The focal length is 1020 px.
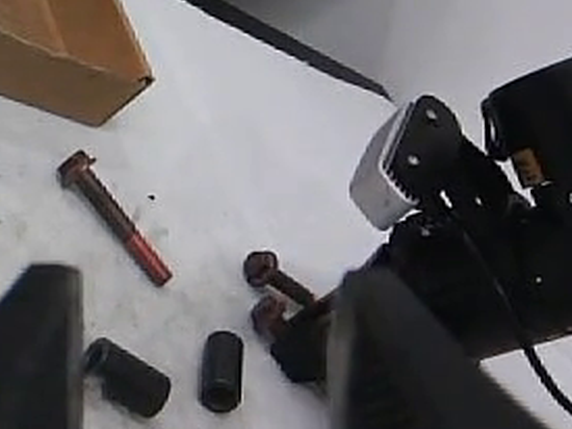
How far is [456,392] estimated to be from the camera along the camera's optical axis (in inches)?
3.66

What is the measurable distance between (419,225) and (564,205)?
6.4 centimetres

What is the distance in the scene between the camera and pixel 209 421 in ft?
1.475

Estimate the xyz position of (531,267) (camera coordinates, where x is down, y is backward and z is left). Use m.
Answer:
(0.021, -0.445, -0.101)

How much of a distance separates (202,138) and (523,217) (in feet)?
0.775

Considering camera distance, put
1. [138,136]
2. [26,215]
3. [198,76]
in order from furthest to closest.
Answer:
[198,76], [138,136], [26,215]

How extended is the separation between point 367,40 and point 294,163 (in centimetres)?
36.8

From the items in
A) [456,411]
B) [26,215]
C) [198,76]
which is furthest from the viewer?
[198,76]

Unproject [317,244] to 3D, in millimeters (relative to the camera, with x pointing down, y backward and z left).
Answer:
(18, -654, -19)

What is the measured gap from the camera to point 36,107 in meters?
0.497

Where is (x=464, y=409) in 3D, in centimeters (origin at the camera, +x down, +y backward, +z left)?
(1.6, -9.0, -1.5)

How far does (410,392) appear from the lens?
93 mm

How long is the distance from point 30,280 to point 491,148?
14.77 inches

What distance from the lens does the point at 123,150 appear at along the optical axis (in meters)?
0.540

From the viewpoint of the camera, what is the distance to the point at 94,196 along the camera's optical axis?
474 millimetres

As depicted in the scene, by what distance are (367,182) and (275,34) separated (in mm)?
456

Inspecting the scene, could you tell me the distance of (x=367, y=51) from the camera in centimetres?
104.3

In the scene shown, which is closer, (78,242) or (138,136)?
(78,242)

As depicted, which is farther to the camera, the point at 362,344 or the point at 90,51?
the point at 90,51

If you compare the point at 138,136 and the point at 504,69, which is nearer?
the point at 138,136

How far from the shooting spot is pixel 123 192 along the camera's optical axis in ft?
1.685

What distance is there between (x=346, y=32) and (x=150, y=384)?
2.336 ft

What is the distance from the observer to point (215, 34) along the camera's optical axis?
2.491 ft
